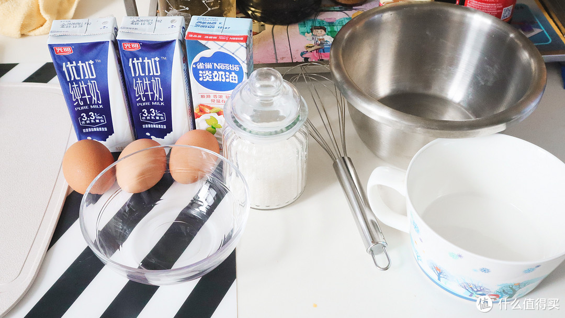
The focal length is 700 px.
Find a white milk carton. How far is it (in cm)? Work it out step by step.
Position in the image: (92, 79)
Endpoints: (74, 20), (113, 151)
Size in pixels = √((113 - 74)² + (151 - 20)²) = 137 px
Actual size ≈ 12.3 cm
Depth = focal length · actual size / size in pixels = 700 · 12.3 / 137 = 62.8 cm
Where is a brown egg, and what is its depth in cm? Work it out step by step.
Position in the image: (87, 166)
Endpoints: (77, 141), (100, 193)
Size in pixels = √((100 - 77)² + (193 - 141)²) = 57 px
Actual size ≈ 5.1 cm
Depth = focal length · actual size / size in pixels = 700 · 5.1 / 57 = 62.6 cm
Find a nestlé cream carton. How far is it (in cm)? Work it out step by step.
Position in the image: (216, 65)
Endpoints: (207, 130), (223, 17)
Size in pixels = √((223 - 207)² + (130 - 17)²) = 114 px
Actual size ≈ 10.1 cm
Depth = focal length · actual size / size in pixels = 700 · 10.1 / 114 = 62.0 cm
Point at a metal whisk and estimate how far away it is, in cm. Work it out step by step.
Position in the image: (341, 155)
Endpoints: (307, 64), (383, 269)
Size in pixels = √((383 - 307)² + (269 - 64)²) = 219 px
Actual size ≈ 20.7 cm
Depth = focal length · actual size / size in pixels = 700 · 20.7 / 219 = 66.2 cm
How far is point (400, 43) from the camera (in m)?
0.723
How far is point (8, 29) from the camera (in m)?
0.817
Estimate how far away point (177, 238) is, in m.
0.615
